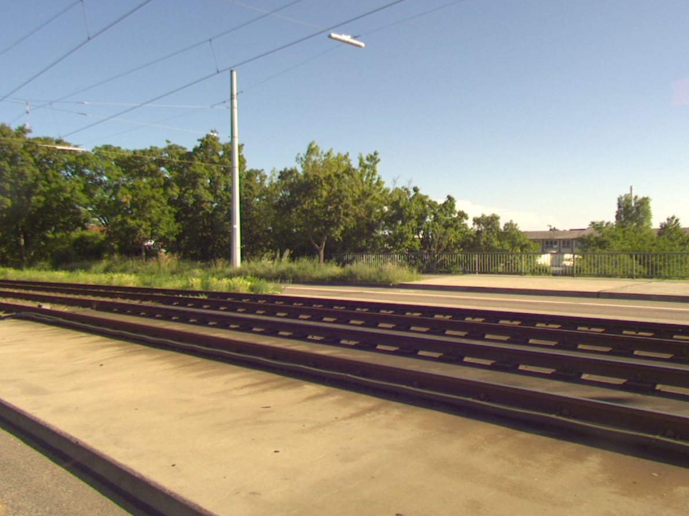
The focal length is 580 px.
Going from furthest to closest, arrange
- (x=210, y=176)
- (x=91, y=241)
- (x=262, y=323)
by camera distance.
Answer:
(x=91, y=241), (x=210, y=176), (x=262, y=323)

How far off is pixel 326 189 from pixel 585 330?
59.2ft

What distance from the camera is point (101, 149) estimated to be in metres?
56.6

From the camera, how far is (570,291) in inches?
682

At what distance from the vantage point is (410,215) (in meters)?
32.0

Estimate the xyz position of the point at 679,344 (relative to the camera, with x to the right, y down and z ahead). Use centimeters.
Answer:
(374, 95, 618)

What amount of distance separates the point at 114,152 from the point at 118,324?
160 feet

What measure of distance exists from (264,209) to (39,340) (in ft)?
95.7

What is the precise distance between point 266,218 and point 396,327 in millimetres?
36278

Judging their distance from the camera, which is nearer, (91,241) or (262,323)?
(262,323)

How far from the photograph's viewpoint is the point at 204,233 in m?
45.3

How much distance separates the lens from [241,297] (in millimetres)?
15117

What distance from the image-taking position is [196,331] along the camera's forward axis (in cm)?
990

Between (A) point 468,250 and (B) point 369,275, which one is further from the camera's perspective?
(A) point 468,250

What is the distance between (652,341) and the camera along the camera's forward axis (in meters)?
7.45

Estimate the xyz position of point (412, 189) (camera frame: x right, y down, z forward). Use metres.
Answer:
(4.41, -4.22, 36.52)

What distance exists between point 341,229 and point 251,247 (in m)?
18.5

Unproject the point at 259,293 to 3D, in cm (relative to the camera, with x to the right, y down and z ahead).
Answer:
(-244, 100, 1729)

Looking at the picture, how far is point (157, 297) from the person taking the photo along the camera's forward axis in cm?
1819

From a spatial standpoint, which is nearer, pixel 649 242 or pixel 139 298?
pixel 139 298

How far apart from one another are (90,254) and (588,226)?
55.9 metres

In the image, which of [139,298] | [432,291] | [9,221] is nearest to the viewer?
[139,298]

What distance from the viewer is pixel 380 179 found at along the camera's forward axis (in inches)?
1344
